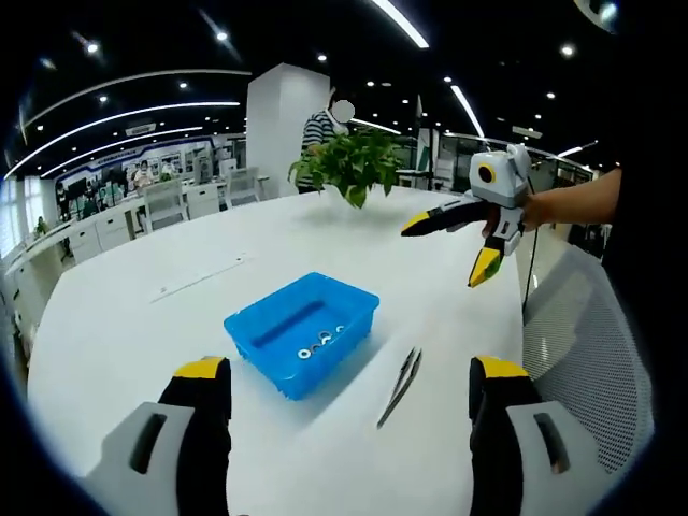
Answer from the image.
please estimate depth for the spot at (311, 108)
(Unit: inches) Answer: Around 115.9 in.
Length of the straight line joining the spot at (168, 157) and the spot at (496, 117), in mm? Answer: I'd say 7698 mm.
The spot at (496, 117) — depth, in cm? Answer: Looks like 361.5 cm.
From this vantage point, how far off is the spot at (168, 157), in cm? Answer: It's about 370.8 cm away.
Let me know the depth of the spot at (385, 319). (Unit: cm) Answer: Roughly 33.3 cm.
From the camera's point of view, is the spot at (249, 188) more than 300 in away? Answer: No
